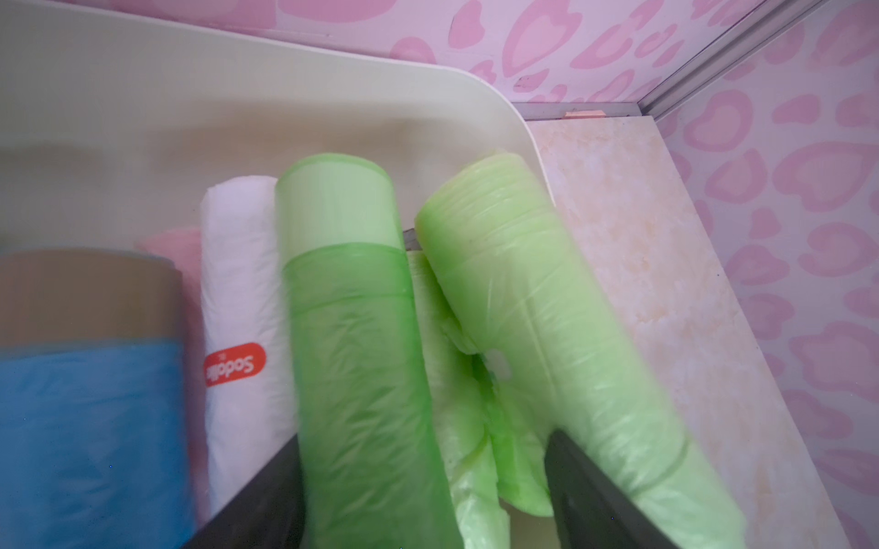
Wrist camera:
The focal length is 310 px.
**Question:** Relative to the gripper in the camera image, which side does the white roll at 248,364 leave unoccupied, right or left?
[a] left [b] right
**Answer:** b

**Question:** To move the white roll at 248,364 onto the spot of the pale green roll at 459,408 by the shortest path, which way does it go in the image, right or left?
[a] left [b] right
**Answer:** b

